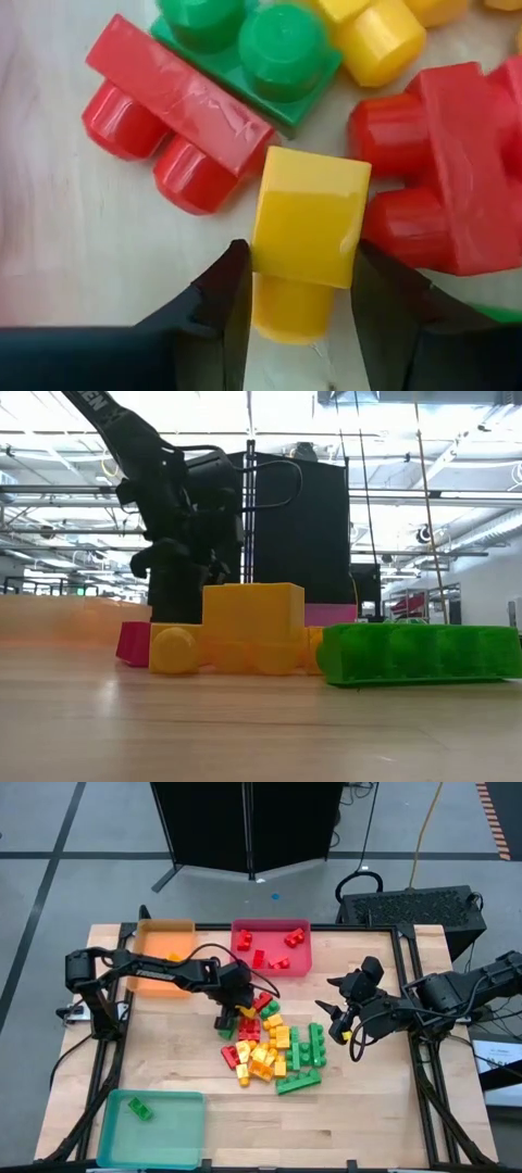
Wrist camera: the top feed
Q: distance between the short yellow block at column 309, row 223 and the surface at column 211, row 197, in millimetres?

33 millimetres

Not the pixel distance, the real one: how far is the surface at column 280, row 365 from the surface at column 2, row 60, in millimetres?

163 millimetres

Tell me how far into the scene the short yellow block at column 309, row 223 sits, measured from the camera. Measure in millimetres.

98 millimetres

